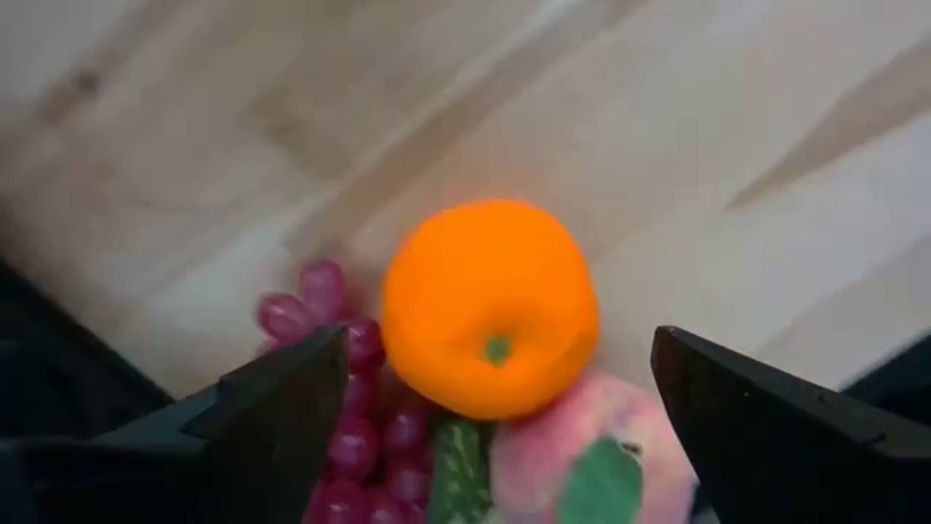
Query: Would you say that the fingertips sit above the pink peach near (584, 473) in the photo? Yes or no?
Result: Yes
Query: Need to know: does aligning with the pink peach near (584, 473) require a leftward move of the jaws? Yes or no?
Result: No
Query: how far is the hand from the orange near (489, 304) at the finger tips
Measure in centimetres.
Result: Approximately 4.5 centimetres
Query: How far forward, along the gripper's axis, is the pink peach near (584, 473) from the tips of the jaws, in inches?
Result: Approximately 1.3 inches
